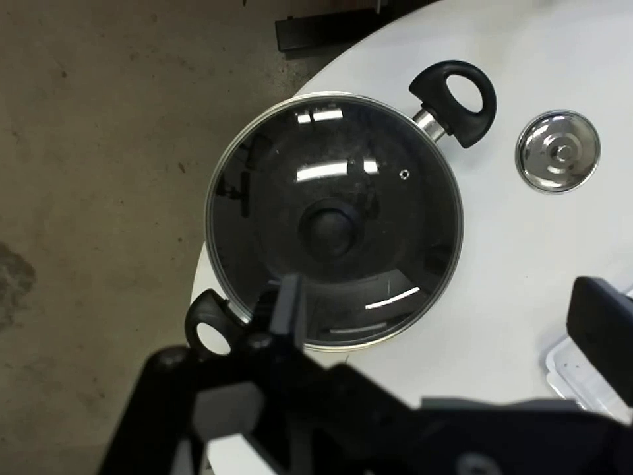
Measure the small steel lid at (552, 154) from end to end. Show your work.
Real size ≈ 9.1 cm
Edge pixels: (523, 177), (592, 125)
Size in the image = √((592 - 523)² + (177 - 125)²) = 86 px
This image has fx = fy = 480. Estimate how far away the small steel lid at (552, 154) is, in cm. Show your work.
Depth = focal length · real size / size in the image = 480 · 9.1 / 86 = 50.8 cm
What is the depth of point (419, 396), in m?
0.61
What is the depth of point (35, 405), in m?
1.48
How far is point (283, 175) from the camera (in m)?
0.53
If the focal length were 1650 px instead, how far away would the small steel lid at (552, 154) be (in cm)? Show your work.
Depth = focal length · real size / size in the image = 1650 · 9.1 / 86 = 174.6 cm
